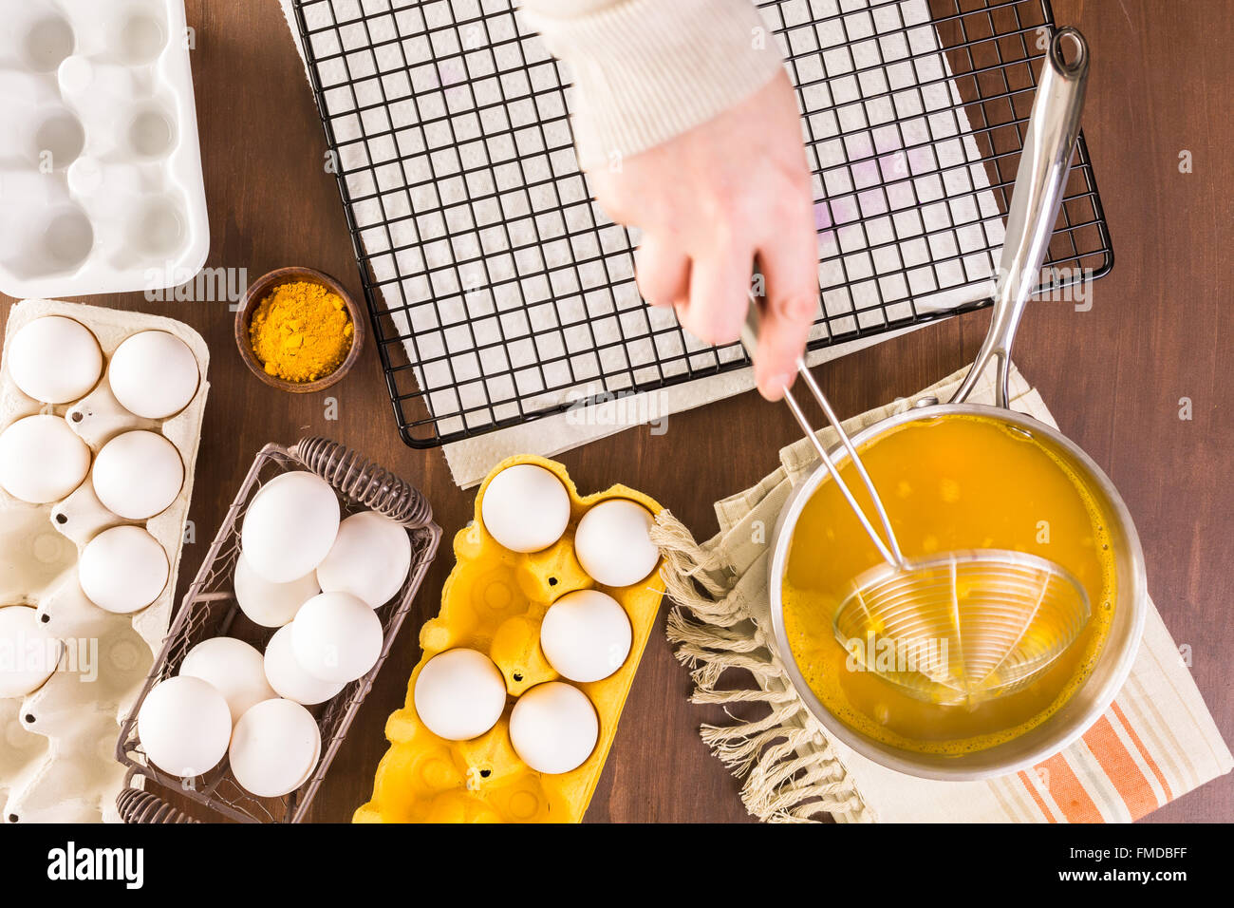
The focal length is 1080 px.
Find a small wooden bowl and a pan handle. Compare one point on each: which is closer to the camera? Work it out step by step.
Small wooden bowl: pixel (263, 293), depth ≈ 56.9 cm
Pan handle: pixel (1033, 201), depth ≈ 49.0 cm
Depths: 49.0 < 56.9
Answer: pan handle
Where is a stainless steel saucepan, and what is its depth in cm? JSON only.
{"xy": [998, 349], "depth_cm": 50.6}
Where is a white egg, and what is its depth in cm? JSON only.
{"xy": [290, 526], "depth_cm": 50.1}
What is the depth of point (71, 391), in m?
0.541
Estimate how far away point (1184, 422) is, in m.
0.597
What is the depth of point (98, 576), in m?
0.533
